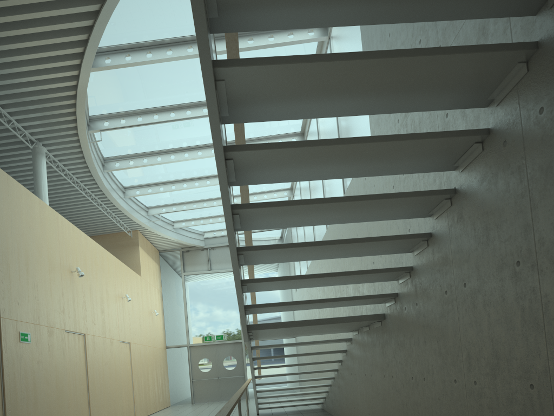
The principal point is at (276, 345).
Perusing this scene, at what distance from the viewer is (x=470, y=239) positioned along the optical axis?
295 cm

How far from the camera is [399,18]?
81.9 inches

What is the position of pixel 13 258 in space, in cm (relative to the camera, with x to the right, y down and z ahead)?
(-367, -121, 641)

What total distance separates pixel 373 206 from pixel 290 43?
5.05 m

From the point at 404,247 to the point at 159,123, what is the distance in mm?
6454

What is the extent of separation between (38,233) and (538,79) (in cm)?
713

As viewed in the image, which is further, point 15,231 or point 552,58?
point 15,231

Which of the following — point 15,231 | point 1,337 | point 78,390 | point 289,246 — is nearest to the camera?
point 289,246

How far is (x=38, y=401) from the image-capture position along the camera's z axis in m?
6.78

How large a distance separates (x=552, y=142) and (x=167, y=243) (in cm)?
1497

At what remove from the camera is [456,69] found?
2241 mm

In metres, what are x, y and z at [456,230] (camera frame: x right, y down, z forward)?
(1.22, -0.78, 3.13)

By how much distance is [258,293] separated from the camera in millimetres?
16877

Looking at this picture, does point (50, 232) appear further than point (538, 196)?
Yes

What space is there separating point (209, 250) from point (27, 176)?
8152 mm

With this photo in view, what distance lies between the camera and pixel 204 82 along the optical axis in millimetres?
2075

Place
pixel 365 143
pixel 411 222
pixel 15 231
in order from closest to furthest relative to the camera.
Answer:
pixel 365 143
pixel 411 222
pixel 15 231

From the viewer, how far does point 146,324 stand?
45.5 ft

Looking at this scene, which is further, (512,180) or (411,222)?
(411,222)

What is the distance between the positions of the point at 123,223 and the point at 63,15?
7.81 m

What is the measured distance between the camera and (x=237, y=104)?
7.80 feet

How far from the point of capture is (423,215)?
3521mm

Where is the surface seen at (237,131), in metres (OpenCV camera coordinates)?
(-0.30, -1.63, 3.50)
